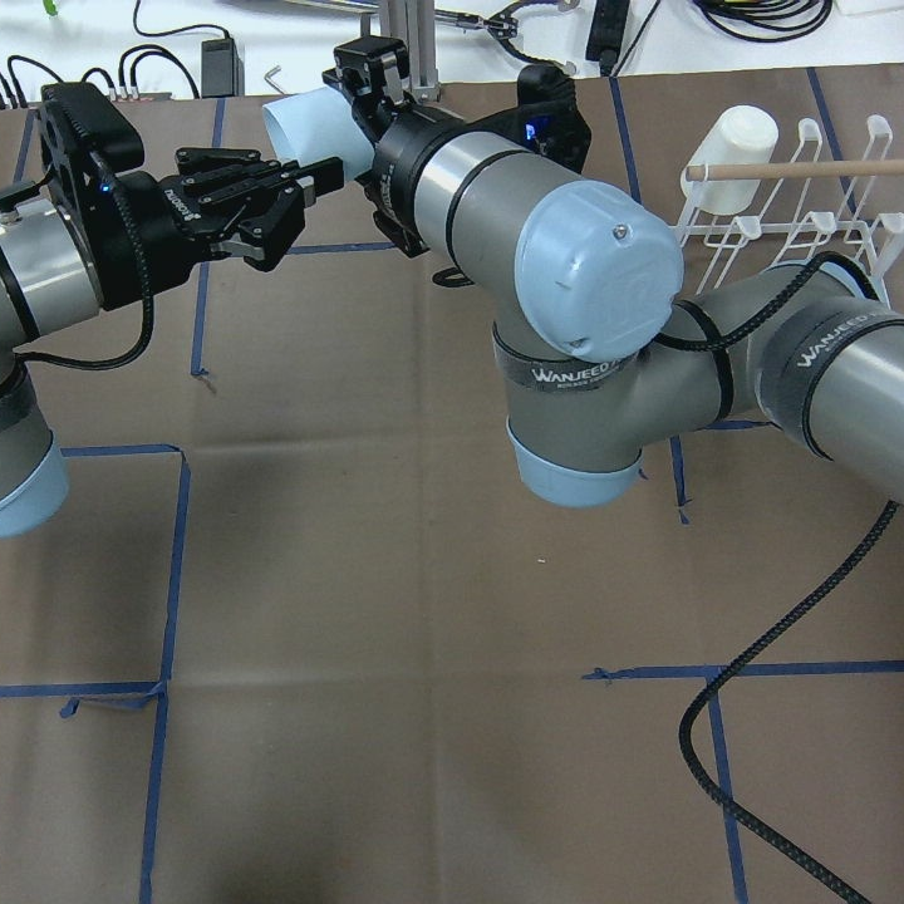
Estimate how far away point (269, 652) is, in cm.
80.3
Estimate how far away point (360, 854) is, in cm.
73.3
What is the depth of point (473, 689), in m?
0.78
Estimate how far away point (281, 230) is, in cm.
55.5
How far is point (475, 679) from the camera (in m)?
0.78
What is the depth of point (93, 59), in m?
1.24
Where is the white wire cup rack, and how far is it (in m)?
(882, 186), 0.983 m
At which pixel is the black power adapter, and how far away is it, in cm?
(222, 69), 120.1 cm
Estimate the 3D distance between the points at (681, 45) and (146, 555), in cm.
96.9
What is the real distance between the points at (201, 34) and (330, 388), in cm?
66.5
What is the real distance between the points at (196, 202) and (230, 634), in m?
0.41
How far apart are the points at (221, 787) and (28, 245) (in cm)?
48.8
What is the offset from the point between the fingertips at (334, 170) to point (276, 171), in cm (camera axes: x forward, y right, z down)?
-2.0, -3.7, 0.7
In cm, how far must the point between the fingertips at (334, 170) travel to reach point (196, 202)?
10.4
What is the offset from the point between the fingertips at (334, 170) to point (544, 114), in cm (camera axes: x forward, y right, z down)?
-8.5, 13.2, -0.6
